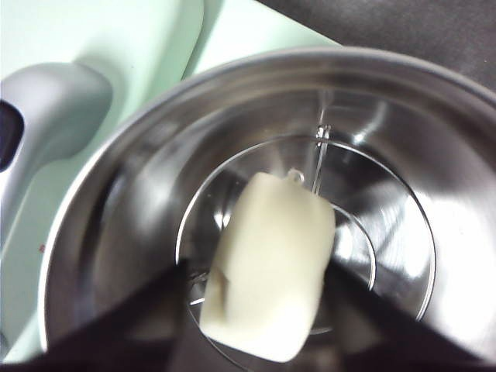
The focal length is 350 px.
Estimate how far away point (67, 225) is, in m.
0.091
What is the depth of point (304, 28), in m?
0.153
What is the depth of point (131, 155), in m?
0.096
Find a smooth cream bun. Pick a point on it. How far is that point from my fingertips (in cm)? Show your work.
Where the fingertips would meet: pixel (256, 268), depth ≈ 12.3 cm
Smooth cream bun: pixel (270, 267), depth ≈ 10.8 cm
Ahead = object depth − fingertip depth = 10.8 − 12.3 = -1.5 cm
Right of the fingertips ≈ 0.4 cm
Down from the fingertips ≈ -0.4 cm
Distance = √(ahead² + right² + down²) = √((-1.5)² + 0.4² + (-0.4)²) = 1.6 cm
